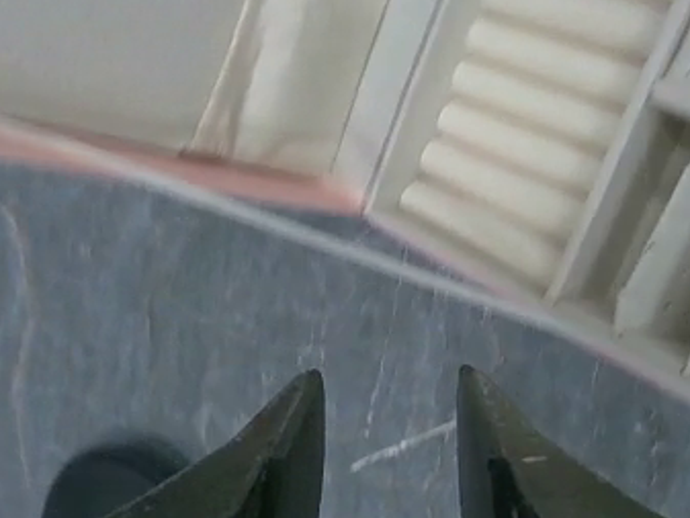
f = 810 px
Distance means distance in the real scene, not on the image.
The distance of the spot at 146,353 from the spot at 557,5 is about 304 mm.
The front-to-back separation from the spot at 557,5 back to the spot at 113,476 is 216 mm.
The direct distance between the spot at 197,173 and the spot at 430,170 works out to 73 mm.
